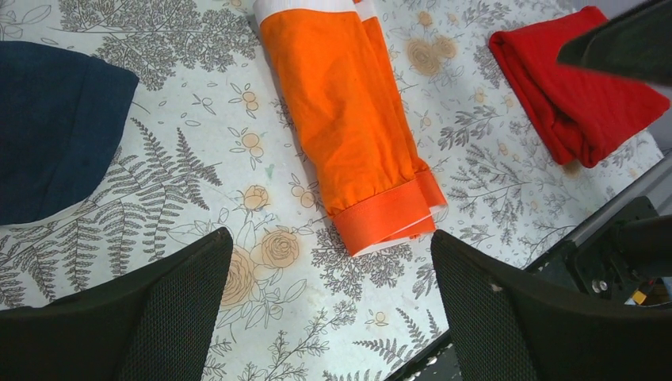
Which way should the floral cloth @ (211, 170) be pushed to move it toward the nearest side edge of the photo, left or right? left
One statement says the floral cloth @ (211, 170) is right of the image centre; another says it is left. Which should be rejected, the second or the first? the first
